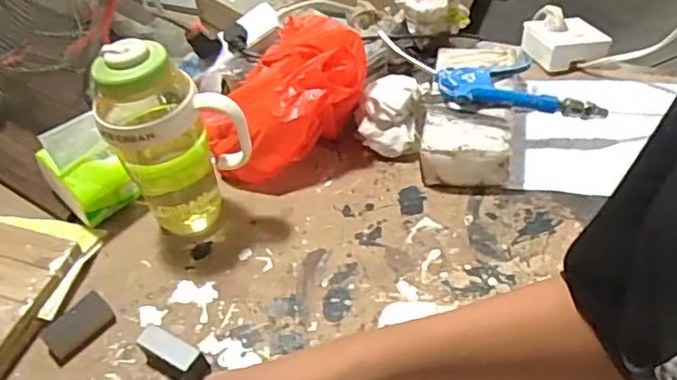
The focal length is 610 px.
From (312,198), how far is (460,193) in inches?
6.72

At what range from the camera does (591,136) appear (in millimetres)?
706

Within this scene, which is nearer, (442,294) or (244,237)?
(442,294)

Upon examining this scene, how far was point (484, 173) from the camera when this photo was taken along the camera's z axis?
672mm

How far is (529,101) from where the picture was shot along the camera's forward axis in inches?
26.94

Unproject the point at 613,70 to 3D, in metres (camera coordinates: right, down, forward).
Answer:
(0.358, -0.156, 0.797)

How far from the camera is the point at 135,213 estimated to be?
0.73 meters

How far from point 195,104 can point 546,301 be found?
1.246ft

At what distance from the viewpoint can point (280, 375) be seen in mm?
362

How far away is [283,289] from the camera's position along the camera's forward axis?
0.64 meters

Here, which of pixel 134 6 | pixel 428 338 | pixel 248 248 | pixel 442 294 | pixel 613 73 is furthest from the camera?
pixel 134 6

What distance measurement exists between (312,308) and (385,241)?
10.9cm

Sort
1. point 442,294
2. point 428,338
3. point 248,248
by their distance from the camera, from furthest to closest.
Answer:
point 248,248
point 442,294
point 428,338

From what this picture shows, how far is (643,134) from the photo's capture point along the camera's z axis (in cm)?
69.5

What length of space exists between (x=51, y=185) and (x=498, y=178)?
0.52 meters

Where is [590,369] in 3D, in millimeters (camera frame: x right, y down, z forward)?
(151, 107, 369)

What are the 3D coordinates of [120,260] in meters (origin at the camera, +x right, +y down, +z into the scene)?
(-0.248, 0.080, 0.690)

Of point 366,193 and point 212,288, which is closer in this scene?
point 212,288

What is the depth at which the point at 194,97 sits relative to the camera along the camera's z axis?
59.7 centimetres

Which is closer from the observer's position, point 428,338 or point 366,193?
point 428,338

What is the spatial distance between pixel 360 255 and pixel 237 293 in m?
0.14

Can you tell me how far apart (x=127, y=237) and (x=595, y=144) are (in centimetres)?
55.3

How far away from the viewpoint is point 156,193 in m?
0.66
